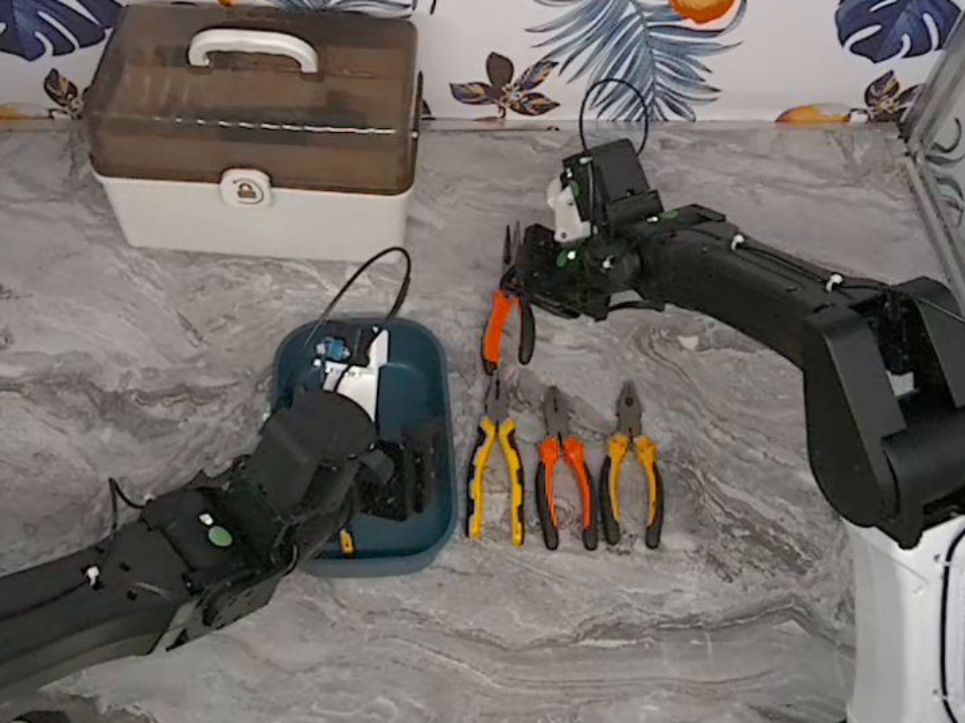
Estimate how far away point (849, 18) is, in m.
1.139
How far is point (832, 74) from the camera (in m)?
1.204
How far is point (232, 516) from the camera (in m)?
0.656
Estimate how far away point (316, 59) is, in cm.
98.1
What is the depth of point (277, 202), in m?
1.002
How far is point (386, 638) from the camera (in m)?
0.857
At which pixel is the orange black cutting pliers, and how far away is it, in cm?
(630, 434), 96.0 cm
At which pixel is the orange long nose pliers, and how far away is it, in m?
(551, 447), 0.957 m
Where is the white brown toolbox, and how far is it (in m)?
(273, 131), 0.924 m
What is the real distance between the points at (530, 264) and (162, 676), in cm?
47.7
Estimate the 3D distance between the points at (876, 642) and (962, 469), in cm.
13.8
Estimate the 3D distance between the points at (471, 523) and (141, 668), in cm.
30.8
